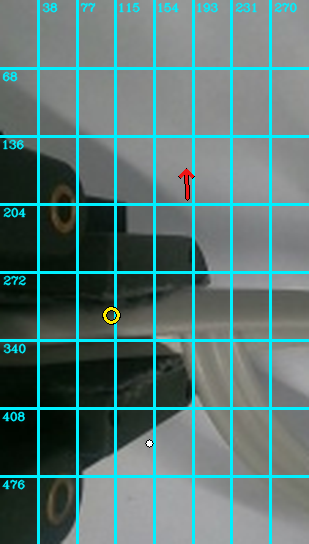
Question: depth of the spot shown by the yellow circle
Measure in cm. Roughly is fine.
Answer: 8 cm

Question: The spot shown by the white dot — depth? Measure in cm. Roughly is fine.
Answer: 13 cm

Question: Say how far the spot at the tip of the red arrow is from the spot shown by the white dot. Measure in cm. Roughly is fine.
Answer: 6 cm

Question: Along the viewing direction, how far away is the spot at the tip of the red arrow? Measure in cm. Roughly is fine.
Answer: 12 cm

